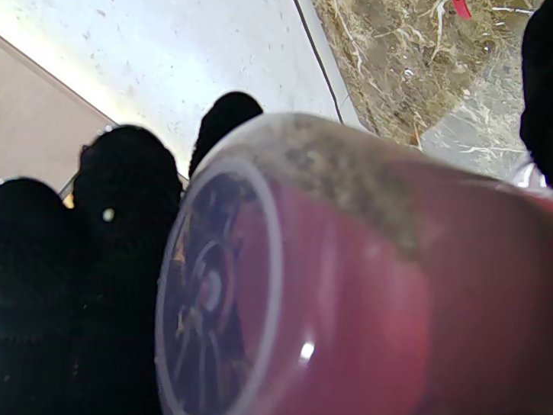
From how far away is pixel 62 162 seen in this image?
45.9 centimetres

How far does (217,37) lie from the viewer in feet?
1.699

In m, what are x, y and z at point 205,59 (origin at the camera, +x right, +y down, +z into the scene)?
(-0.092, -0.190, 0.520)

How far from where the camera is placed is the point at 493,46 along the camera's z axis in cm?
53.1

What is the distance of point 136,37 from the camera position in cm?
43.2

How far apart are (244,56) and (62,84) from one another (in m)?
0.255

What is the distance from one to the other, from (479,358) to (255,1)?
56.8 centimetres

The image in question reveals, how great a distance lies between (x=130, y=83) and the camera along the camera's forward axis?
0.452 metres

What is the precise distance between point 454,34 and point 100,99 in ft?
1.452

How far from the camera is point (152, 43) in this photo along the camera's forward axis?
44.9 centimetres

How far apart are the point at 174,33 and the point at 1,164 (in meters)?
0.240

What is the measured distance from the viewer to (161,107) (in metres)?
0.504

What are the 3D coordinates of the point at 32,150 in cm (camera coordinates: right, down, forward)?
(-26.6, -6.2, 42.3)

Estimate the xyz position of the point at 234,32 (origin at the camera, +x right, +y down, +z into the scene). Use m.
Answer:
(-0.056, -0.231, 0.537)

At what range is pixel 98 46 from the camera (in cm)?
40.2

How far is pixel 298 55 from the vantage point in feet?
2.163

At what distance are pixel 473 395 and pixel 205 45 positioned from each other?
1.699 ft
